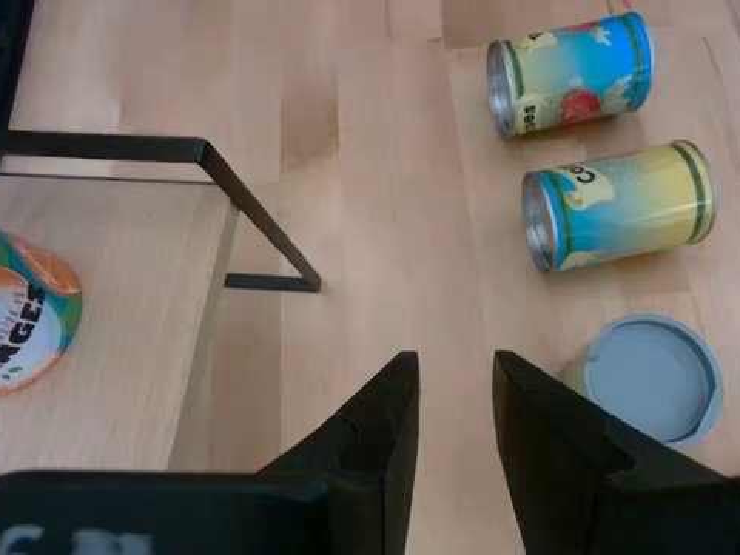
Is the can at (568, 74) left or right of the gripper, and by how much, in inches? right by 3.8
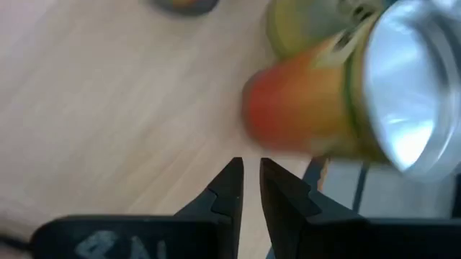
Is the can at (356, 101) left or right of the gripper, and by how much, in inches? right by 1.4
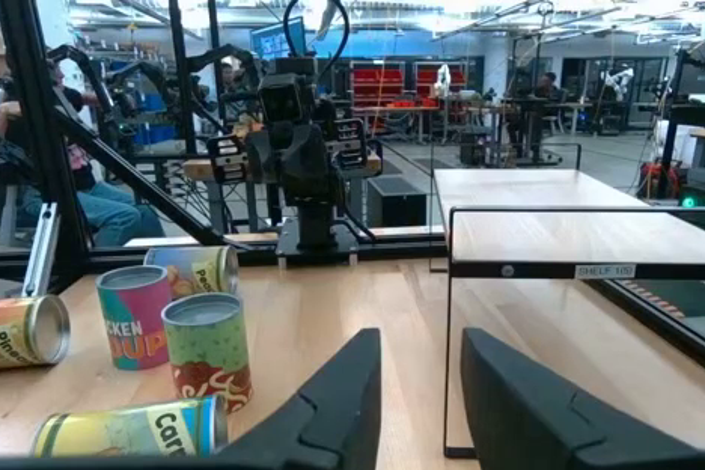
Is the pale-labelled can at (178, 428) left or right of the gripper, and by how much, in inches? left by 5.1
